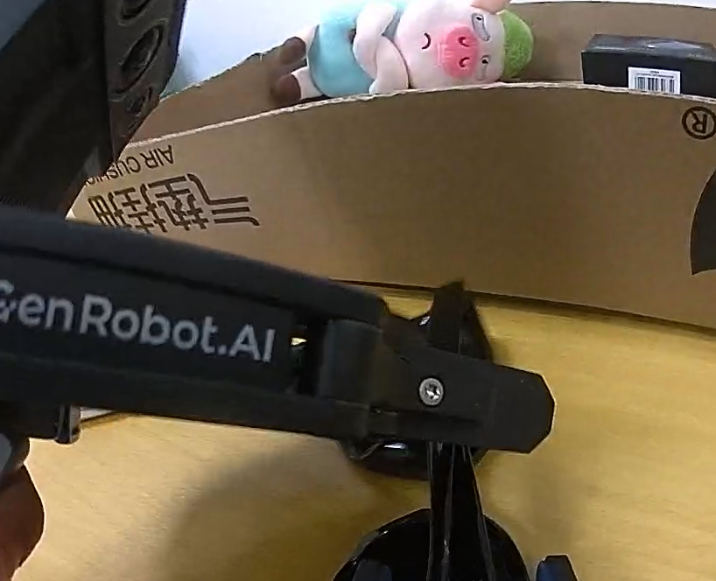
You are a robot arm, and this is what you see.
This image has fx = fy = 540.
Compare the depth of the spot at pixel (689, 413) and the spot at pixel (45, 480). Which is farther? I think the spot at pixel (45, 480).
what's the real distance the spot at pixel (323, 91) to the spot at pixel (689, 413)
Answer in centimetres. 40.8 cm
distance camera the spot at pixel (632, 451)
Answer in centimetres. The spot at pixel (632, 451) sits about 13.3 cm away.
